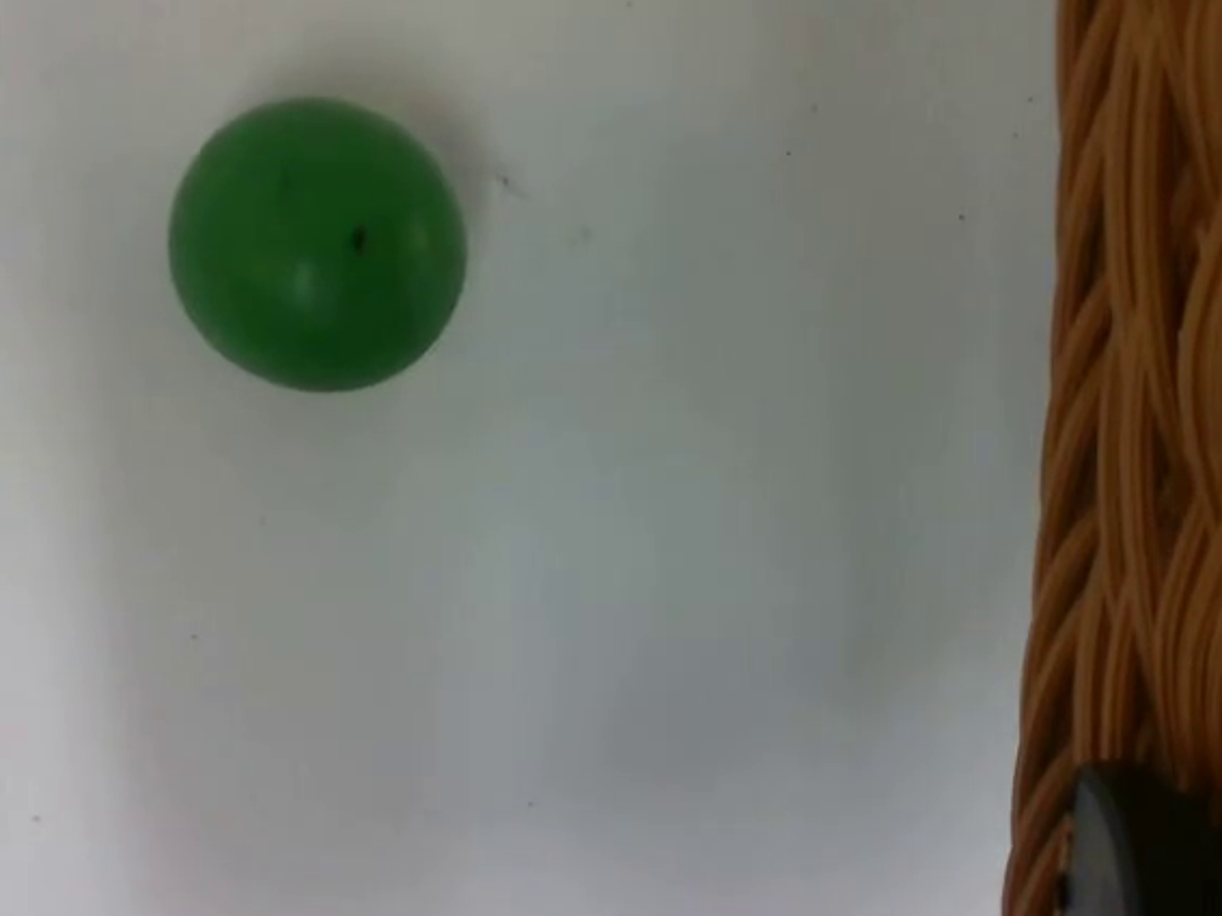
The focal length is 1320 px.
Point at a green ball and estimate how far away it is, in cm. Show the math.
Pixel: (317, 246)
Edge pixels: (253, 374), (381, 117)
Size in pixels = √((381 − 253)² + (374 − 117)²) = 287 px
Physical size ≈ 4.3 cm
Depth = focal length × physical size ÷ size in pixels = 1320 × 4.3 ÷ 287 = 19.8 cm
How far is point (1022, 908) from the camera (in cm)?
11.6
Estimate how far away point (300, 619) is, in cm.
23.4
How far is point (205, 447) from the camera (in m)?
0.22
